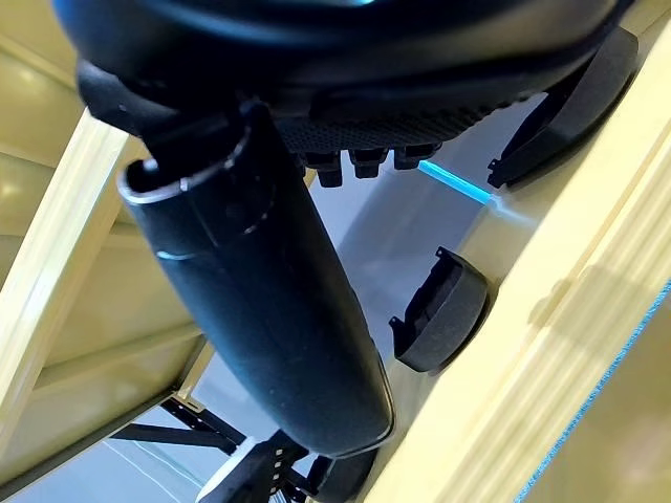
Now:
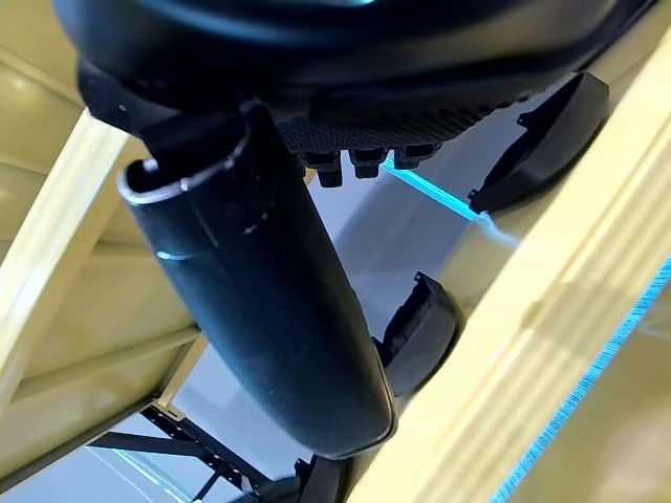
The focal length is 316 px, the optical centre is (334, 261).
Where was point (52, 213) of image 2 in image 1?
[66, 190]
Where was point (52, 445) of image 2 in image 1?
[74, 437]
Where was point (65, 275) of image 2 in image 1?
[82, 254]
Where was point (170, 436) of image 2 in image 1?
[190, 427]
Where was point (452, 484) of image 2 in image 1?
[497, 452]
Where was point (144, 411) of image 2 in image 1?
[163, 403]
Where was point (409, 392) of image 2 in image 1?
[437, 367]
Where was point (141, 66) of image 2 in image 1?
on the gripper
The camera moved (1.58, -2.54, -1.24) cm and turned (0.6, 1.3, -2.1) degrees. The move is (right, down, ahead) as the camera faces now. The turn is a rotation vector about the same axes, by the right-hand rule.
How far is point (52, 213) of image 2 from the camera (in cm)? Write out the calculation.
Match in image 1: (66, 190)
Lens distortion: small
Corrected for the turn = (66, 190) rotated by (-0.6, -1.3, 2.1) degrees = (57, 182)
Parallax in y = 182 - 213 = -31 px
Pixels from centre = 182 - 261 = -79 px
Depth = (focal length * move down - pixels from centre * move ahead) / parallax = (316 * (-2.54) - (-79) * (-1.24)) / (-31) = (-802.64 - 97.96) / (-31) = -900.6 / (-31) = 29.1 cm
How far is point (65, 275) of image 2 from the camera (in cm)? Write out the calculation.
Match in image 1: (82, 254)
Lens distortion: small
Corrected for the turn = (82, 254) rotated by (-0.6, -1.3, 2.1) degrees = (71, 248)
Parallax in y = 248 - 275 = -27 px
Pixels from centre = 248 - 261 = -13 px
Depth = (focal length * move down - pixels from centre * move ahead) / parallax = (316 * (-2.54) - (-13) * (-1.24)) / (-27) = (-802.64 - 16.12) / (-27) = -818.76 / (-27) = 30.3 cm
